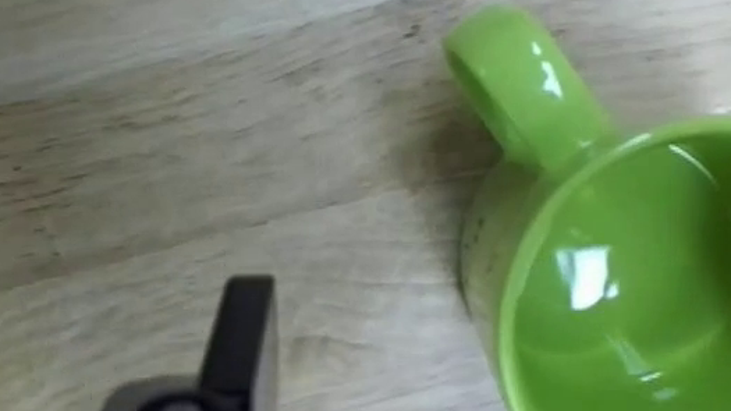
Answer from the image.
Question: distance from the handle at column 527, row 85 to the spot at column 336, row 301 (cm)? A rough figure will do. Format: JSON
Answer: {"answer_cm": 11}

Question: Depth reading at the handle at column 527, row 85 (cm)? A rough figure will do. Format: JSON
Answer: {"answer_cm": 21}

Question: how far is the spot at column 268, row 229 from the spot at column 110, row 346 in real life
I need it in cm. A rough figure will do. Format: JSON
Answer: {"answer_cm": 6}

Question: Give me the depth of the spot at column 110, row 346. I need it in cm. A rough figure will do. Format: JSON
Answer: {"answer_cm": 30}

